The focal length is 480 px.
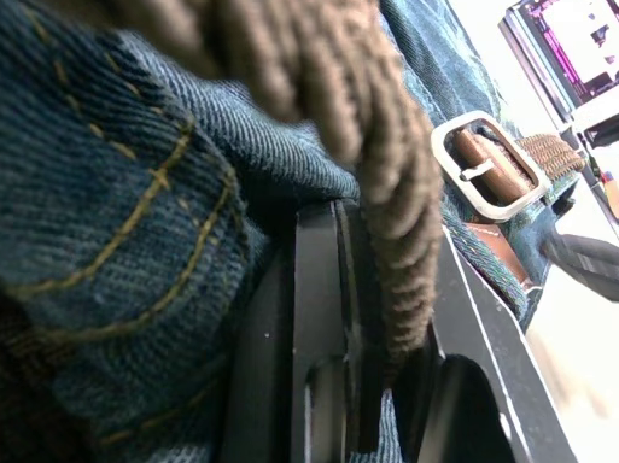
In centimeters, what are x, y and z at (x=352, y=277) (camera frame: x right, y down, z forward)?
(0.6, 0.6, 6.7)

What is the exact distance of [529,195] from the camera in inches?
5.94

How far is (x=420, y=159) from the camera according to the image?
5.3 centimetres

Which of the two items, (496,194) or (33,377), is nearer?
(33,377)

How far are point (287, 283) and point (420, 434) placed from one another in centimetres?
2.7

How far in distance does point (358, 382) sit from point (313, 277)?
0.015 metres

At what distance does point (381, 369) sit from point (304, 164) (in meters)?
0.039

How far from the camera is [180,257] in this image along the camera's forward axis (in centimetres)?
6.4

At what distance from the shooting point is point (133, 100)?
61 mm

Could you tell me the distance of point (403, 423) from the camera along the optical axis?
65mm

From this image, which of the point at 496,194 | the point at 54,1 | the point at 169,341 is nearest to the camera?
the point at 54,1

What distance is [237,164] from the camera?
0.242ft

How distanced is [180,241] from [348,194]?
3.9cm

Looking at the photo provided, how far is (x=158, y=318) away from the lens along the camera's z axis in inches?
2.43

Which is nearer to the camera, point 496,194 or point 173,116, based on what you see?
point 173,116

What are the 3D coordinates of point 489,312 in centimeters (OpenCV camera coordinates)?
(2.4, 1.1, 6.4)

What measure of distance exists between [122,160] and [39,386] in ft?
0.101

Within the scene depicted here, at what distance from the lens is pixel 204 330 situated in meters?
0.065

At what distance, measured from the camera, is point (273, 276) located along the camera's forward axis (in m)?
0.069

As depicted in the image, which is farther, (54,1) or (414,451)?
(414,451)

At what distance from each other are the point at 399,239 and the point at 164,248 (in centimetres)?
3.0

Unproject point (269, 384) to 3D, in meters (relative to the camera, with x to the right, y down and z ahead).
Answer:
(-0.005, 0.018, 0.057)

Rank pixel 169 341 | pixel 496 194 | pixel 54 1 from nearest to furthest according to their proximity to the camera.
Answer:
pixel 54 1 → pixel 169 341 → pixel 496 194
